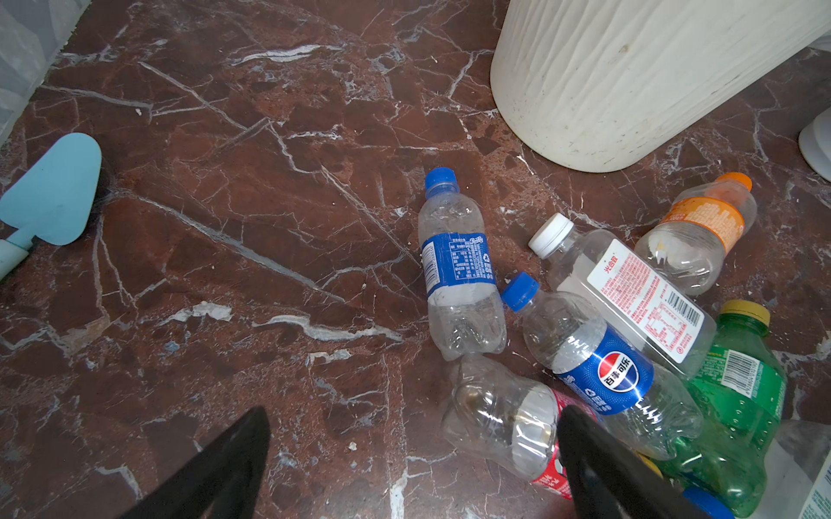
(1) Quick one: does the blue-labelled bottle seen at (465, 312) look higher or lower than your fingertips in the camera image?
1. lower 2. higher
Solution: 2.
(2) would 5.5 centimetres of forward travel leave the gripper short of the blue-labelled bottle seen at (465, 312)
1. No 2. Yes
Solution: 2.
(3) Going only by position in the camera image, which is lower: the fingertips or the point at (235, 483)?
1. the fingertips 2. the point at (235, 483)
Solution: 2.
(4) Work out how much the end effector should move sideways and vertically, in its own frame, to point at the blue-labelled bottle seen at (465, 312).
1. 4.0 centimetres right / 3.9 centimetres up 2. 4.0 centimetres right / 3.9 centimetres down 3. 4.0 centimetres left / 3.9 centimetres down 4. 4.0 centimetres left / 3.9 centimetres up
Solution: 2.
